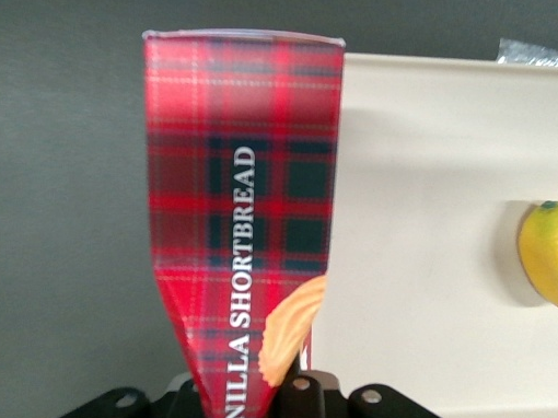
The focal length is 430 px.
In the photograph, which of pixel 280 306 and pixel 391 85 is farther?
pixel 391 85

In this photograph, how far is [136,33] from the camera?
0.258m

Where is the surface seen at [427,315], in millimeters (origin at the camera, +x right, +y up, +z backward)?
(109, -78, -308)

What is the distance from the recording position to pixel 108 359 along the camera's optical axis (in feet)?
0.970

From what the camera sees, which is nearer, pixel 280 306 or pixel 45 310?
pixel 280 306

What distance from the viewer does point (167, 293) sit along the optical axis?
9.3 centimetres

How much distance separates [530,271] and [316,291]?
266 mm

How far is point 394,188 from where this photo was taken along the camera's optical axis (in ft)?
0.946

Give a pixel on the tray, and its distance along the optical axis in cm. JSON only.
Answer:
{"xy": [433, 152], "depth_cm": 28.6}

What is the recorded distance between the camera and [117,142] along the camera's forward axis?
0.269 meters

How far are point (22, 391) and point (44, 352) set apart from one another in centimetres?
3.3

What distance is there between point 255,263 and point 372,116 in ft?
0.693

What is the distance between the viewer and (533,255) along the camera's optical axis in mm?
285

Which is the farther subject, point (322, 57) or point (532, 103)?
point (532, 103)

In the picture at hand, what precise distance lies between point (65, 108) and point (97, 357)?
0.167m

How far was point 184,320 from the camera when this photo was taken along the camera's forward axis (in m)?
0.094

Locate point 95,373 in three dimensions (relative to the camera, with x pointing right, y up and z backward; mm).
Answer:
(-128, -115, -297)

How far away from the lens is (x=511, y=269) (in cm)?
30.8
